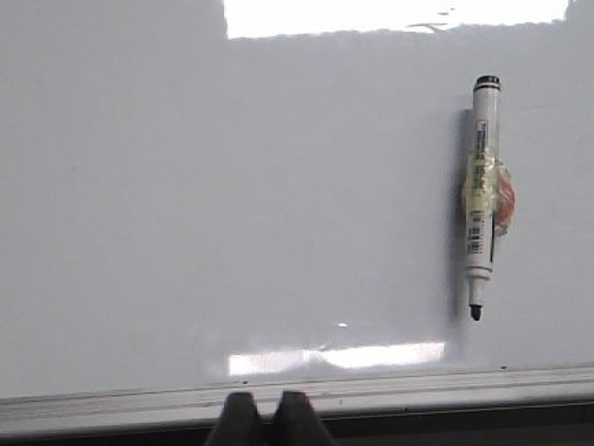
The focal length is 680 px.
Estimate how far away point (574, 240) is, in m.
0.380
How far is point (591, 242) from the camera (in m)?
0.381
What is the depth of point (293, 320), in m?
0.352
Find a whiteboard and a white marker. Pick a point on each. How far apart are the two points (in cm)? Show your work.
Whiteboard: pixel (92, 193), depth ≈ 35.8 cm
White marker: pixel (480, 185), depth ≈ 35.6 cm
Difference across the image ≈ 20.4 cm
Depth difference = 35.8 − 35.6 = 0.2 cm
Distance = √(difference across the image² + depth difference²) = √(20.4² + 0.2²) = 20.4 cm
